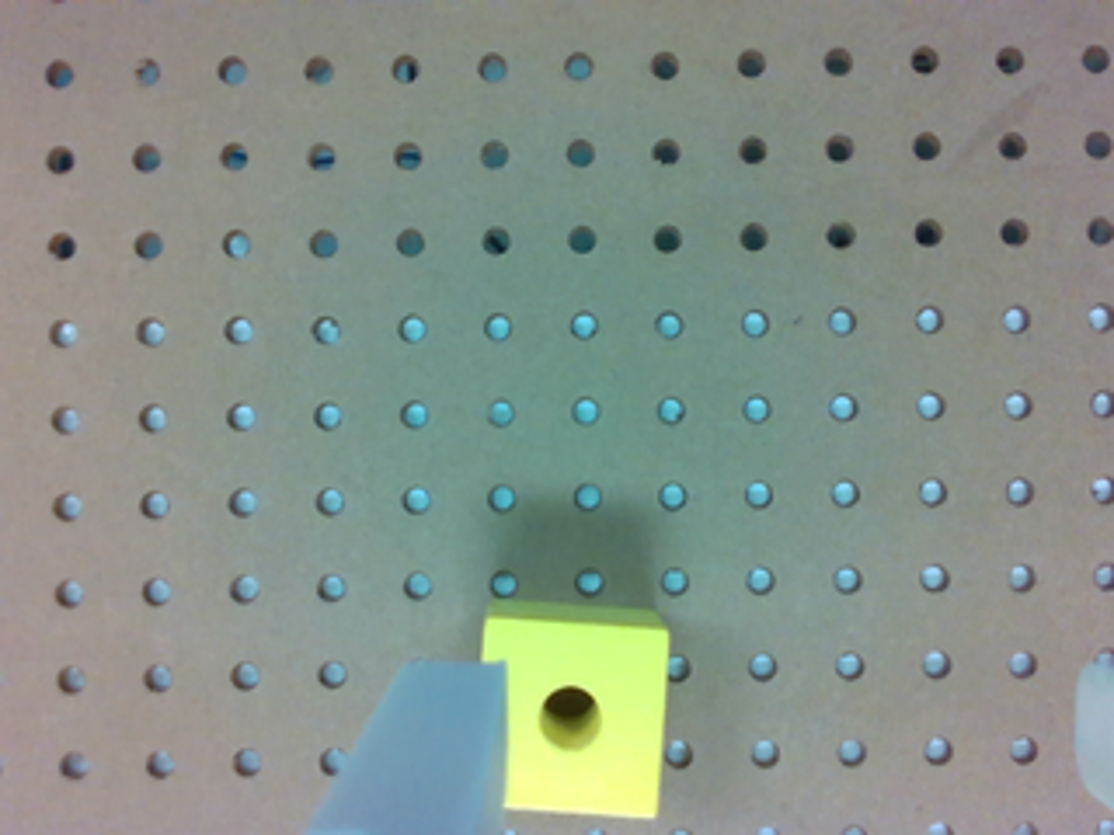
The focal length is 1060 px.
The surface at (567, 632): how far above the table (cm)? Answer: 3.0cm.
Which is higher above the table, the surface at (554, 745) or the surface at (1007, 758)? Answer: The surface at (554, 745).
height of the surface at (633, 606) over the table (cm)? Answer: 0.0cm.
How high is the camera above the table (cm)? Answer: 31.1cm.
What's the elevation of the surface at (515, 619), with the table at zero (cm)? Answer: 2.9cm.
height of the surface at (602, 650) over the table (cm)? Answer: 3.0cm.
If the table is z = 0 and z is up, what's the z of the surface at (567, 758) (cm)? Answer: 3.0cm.
